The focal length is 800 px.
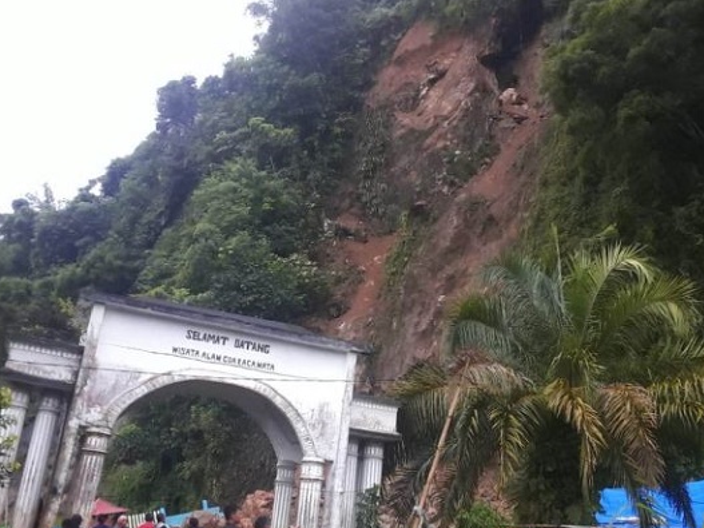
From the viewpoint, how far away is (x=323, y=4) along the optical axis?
34290mm

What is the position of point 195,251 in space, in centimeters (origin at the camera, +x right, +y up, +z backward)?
(-534, 41, -2742)

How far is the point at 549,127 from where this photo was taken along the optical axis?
2256 centimetres

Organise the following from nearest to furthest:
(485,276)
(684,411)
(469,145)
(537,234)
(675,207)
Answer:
(684,411) < (485,276) < (675,207) < (537,234) < (469,145)

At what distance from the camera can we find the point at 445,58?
29483 mm

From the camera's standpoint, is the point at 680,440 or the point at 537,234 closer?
the point at 680,440

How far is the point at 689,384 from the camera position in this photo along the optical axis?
8.60 metres

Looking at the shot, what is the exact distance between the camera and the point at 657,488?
9.08 meters

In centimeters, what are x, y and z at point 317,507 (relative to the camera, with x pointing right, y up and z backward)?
(-58, -409, -1335)

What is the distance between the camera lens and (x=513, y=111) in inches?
1019

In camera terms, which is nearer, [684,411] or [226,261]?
[684,411]

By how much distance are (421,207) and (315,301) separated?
16.1 feet

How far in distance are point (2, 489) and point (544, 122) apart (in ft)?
57.2

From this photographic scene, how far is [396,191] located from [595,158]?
11608mm

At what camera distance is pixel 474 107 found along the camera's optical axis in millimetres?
26732

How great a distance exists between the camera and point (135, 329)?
13.1 m

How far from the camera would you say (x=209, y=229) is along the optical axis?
27625mm

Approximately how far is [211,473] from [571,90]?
17295 millimetres

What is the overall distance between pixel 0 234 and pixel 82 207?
6.32 metres

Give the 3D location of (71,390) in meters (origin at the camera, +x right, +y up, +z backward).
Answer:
(-4.44, -2.01, -12.70)

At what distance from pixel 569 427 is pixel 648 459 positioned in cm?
112

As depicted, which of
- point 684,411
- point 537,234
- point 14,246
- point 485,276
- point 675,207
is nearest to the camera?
point 684,411
